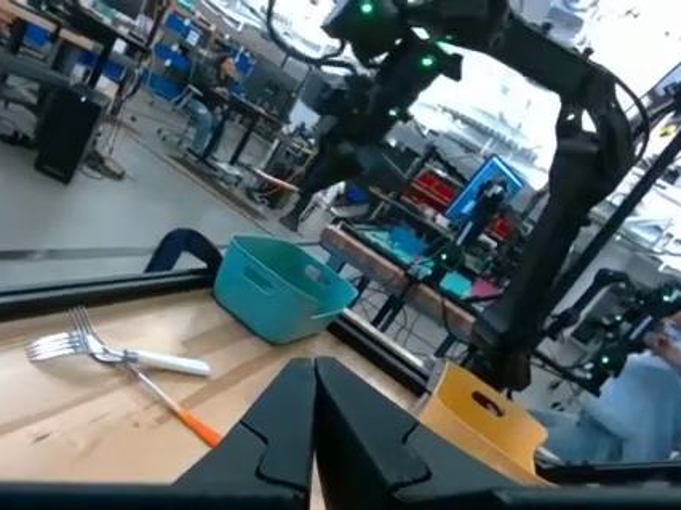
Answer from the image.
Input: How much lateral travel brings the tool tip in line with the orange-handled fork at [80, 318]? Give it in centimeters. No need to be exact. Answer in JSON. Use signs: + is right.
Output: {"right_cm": -18}
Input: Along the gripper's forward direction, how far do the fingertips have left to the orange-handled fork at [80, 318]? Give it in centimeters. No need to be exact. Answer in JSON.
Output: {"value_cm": 32}
